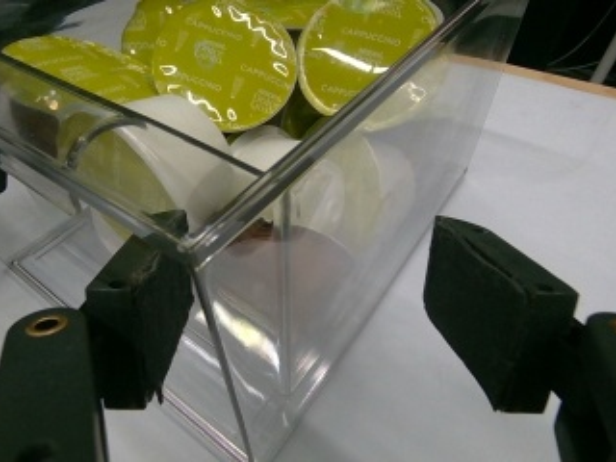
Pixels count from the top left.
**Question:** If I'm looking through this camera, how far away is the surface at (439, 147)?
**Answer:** That's 15.4 centimetres.

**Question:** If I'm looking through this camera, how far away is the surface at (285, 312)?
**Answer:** That's 9.0 centimetres.

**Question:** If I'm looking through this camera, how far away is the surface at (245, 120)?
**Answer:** That's 15.7 centimetres.

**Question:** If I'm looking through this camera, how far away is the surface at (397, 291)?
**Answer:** That's 18.5 centimetres.

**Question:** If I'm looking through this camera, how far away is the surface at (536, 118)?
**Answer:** That's 28.2 centimetres.

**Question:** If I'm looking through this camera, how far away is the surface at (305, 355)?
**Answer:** That's 12.0 centimetres.

